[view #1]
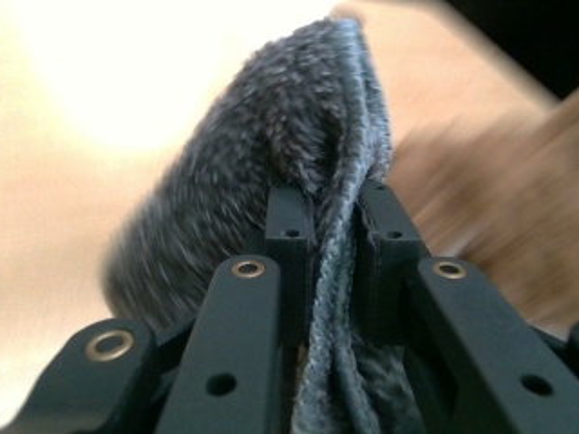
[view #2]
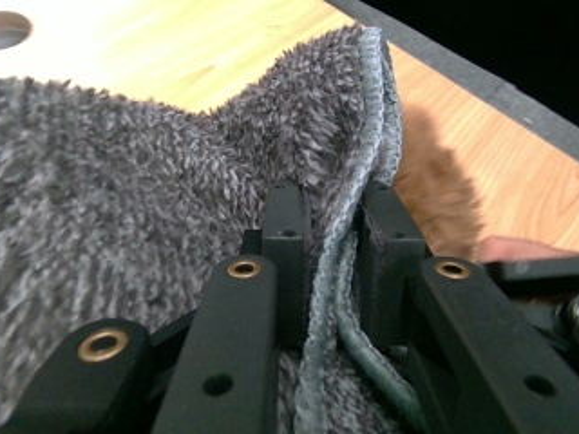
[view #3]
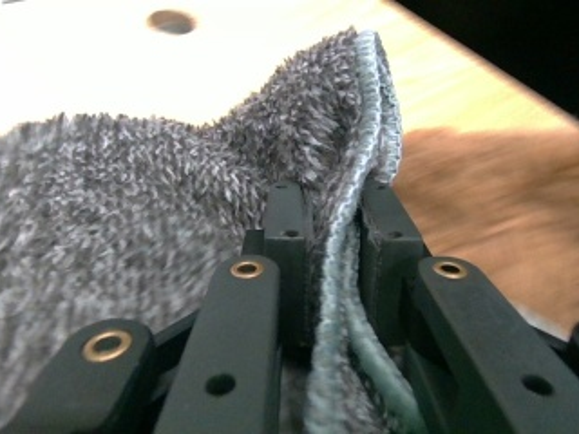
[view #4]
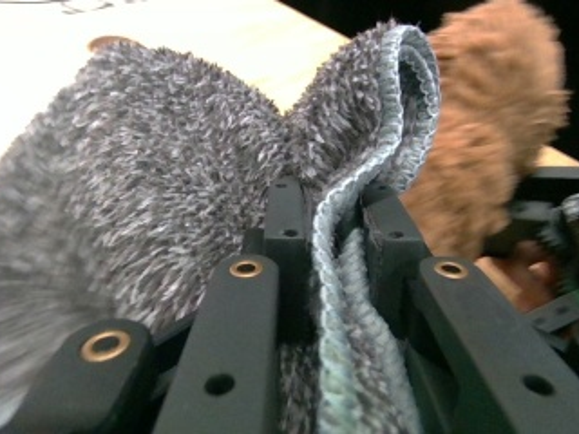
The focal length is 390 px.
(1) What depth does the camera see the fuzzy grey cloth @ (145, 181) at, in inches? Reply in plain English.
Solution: Along the camera's viewing axis, the fuzzy grey cloth @ (145, 181) is 5.2 inches out.
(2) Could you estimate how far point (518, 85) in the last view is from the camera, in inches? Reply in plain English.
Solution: Along the camera's viewing axis, point (518, 85) in the last view is 6.5 inches out.
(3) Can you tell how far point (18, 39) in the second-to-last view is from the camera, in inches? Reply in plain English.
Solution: In camera coordinates, point (18, 39) in the second-to-last view has a depth of 13.3 inches.
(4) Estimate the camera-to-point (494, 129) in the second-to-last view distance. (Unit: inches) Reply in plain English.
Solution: Along the camera's viewing axis, point (494, 129) in the second-to-last view is 13.9 inches out.
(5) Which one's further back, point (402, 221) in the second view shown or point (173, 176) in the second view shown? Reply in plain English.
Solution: Comparing point (402, 221) in the second view shown with point (173, 176) in the second view shown, the object at greater depth is point (173, 176) in the second view shown.
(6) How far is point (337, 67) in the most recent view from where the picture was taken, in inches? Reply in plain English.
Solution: Point (337, 67) in the most recent view appears at a camera distance of 4.8 inches.
